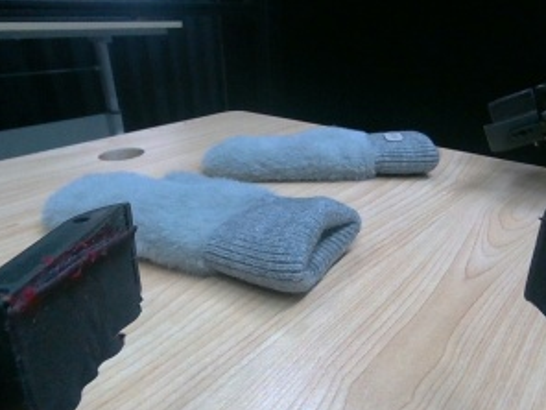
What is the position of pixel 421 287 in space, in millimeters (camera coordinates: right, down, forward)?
(83, 46, 219)

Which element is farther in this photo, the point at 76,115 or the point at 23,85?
the point at 76,115

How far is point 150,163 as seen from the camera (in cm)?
43.7

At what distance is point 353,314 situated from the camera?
201mm

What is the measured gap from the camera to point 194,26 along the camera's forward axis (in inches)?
56.95

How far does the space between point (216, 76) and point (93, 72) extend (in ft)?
1.445

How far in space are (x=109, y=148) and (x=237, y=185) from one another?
0.259 m

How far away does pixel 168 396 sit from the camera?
0.530ft

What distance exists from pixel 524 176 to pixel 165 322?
1.147ft

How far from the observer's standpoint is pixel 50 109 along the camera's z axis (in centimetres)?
145.8

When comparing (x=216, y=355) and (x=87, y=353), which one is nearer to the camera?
(x=87, y=353)

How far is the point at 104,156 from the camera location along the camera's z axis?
1.525ft

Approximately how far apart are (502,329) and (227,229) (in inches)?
5.89

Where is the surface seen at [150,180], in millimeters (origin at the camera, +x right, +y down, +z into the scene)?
(-90, -18, 302)

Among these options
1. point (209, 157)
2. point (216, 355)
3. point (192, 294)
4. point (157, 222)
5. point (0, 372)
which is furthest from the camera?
point (209, 157)

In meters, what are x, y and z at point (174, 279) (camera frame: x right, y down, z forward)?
(-0.057, 0.044, 0.236)

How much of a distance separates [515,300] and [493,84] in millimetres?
484

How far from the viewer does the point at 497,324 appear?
0.189 m

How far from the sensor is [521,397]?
15.1cm

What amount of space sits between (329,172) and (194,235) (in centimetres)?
16.8

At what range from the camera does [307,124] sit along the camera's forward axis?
579 millimetres

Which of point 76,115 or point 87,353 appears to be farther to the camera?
point 76,115

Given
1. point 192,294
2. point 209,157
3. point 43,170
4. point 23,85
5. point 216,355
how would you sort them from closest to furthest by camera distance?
point 216,355 → point 192,294 → point 209,157 → point 43,170 → point 23,85
